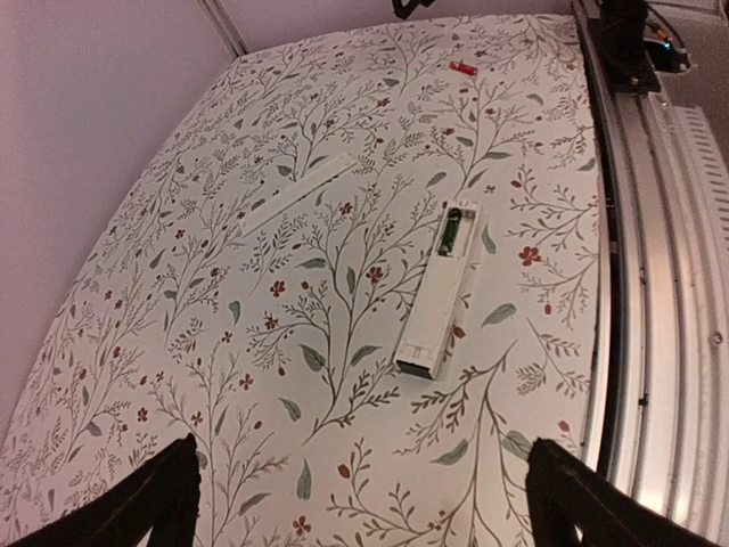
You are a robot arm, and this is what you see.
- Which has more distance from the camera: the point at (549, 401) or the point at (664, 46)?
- Comparing the point at (664, 46) with the point at (549, 401), the object at greater depth is the point at (664, 46).
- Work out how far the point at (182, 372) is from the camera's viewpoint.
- The range from the camera to the point at (182, 372) is 34.9 centimeters.
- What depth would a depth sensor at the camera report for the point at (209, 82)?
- From where the picture was taken, the point at (209, 82) is about 74.8 centimeters away.
